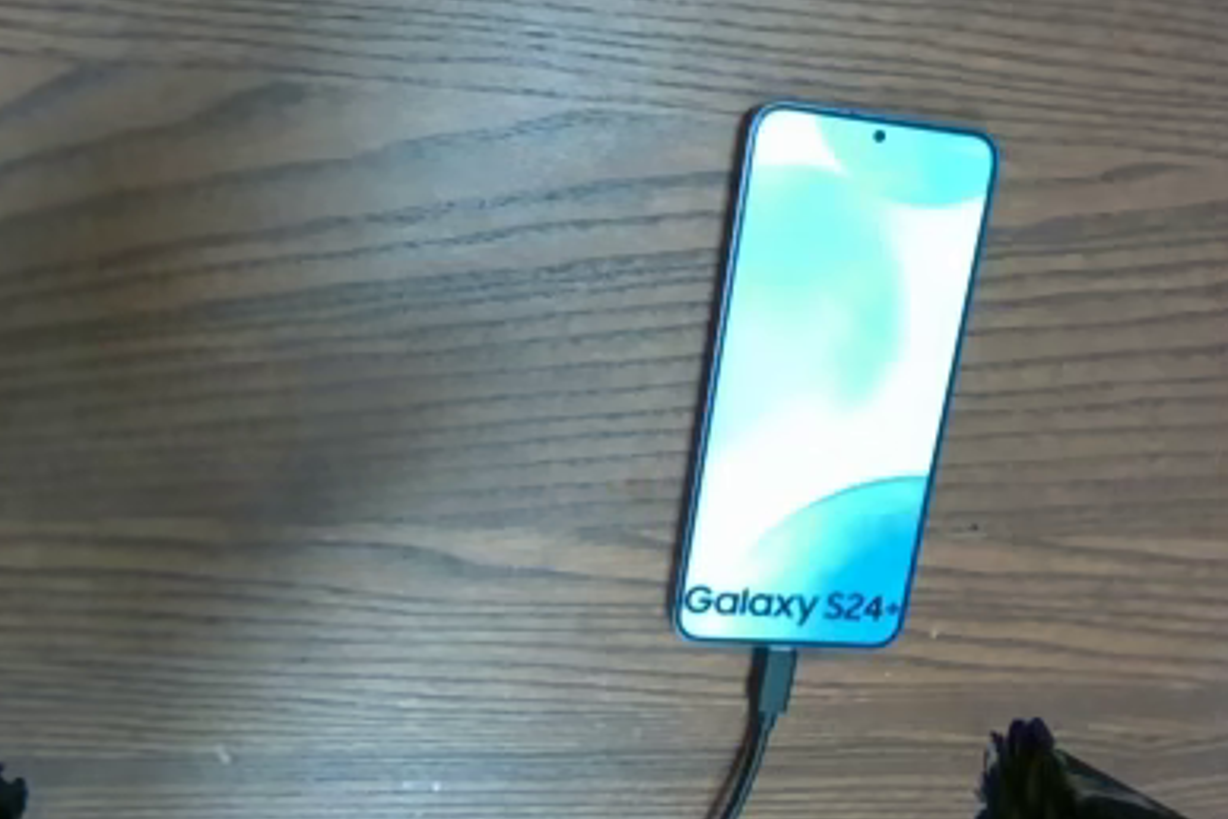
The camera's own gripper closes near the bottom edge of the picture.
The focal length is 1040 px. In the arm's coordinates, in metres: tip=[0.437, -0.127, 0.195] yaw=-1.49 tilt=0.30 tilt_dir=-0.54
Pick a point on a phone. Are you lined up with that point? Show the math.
Phone: pixel (861, 214)
Spot straight below the gripper: (376, 399)
Gap right in the image ~ 0.136 m
Gap up in the image ~ 0.053 m
Image right, in the arm's axes = (cos(yaw), sin(yaw)) = (cos(-1.49), sin(-1.49)) = (0.081, -0.997)
Image up, in the arm's axes = (-sin(yaw), cos(yaw)) = (0.997, 0.081)
Move = gap right * image right + gap up * image up = 0.136 * (0.081, -0.997) + 0.053 * (0.997, 0.081) = (0.064, -0.131) m
Target = tip + move = (0.437, -0.127) + (0.064, -0.131) = (0.501, -0.258) m
Length of the move = sqrt(0.064**2 + (-0.131)**2) = 0.146 m
Lined up (within 0.02 m)? 0.146 >= 0.02, so no
